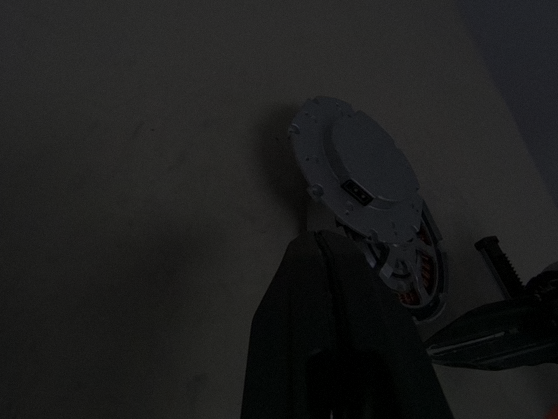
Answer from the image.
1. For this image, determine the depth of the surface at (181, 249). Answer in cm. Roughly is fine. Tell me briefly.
Roughly 15 centimeters from the viewpoint.
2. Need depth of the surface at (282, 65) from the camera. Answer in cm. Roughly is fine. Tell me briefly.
About 24 centimeters.
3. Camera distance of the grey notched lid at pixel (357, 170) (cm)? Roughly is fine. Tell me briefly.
Roughly 17 centimeters from the viewpoint.
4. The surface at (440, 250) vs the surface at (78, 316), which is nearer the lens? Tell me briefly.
The surface at (78, 316) is closest.
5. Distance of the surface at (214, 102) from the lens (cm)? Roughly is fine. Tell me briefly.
Somewhere near 19 centimeters.
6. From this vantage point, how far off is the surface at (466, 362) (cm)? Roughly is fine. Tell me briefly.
The surface at (466, 362) sits about 17 centimeters away.
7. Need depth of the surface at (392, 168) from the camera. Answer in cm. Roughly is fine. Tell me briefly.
19 centimeters from the camera.
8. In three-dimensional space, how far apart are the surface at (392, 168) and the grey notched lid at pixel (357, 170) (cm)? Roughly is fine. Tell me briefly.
I get 3 centimeters.
